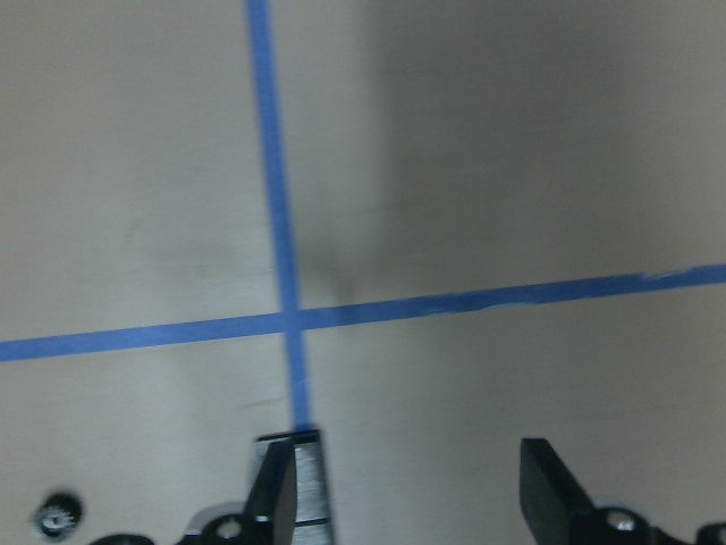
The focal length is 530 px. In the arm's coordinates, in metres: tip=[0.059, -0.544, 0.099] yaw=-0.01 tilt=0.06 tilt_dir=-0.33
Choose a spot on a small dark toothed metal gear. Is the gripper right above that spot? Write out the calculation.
Small dark toothed metal gear: at (57, 519)
Where the gripper would land: (380, 361)
Error right in the picture ≈ -0.166 m
Error up in the picture ≈ -0.076 m
Picture right, in the arm's axes = (cos(yaw), sin(yaw)) = (cos(-0.01), sin(-0.01)) = (1.000, -0.010)
Picture up, in the arm's axes = (-sin(yaw), cos(yaw)) = (0.010, 1.000)
Move = error right · picture right + error up · picture up = -0.166 · (1.000, -0.010) + (-0.076) · (0.010, 1.000) = (-0.167, -0.074) m
Target = tip + move = (0.059, -0.544) + (-0.167, -0.074) = (-0.108, -0.618) m
Length of the move = √((-0.167)² + (-0.074)²) = 0.183 m
Lined up (within 0.02 m)? 0.183 ≥ 0.02, so no
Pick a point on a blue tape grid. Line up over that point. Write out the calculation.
Blue tape grid: at (288, 323)
Where the gripper would land: (380, 361)
Error right in the picture ≈ -0.045 m
Error up in the picture ≈ 0.022 m
Picture right, in the arm's axes = (cos(yaw), sin(yaw)) = (cos(-0.01), sin(-0.01)) = (1.000, -0.010)
Picture up, in the arm's axes = (-sin(yaw), cos(yaw)) = (0.010, 1.000)
Move = error right · picture right + error up · picture up = -0.045 · (1.000, -0.010) + 0.022 · (0.010, 1.000) = (-0.045, 0.022) m
Target = tip + move = (0.059, -0.544) + (-0.045, 0.022) = (0.014, -0.522) m
Length of the move = √((-0.045)² + 0.022²) = 0.050 m
Lined up to begin with (within 0.02 m)? 0.050 ≥ 0.02, so no
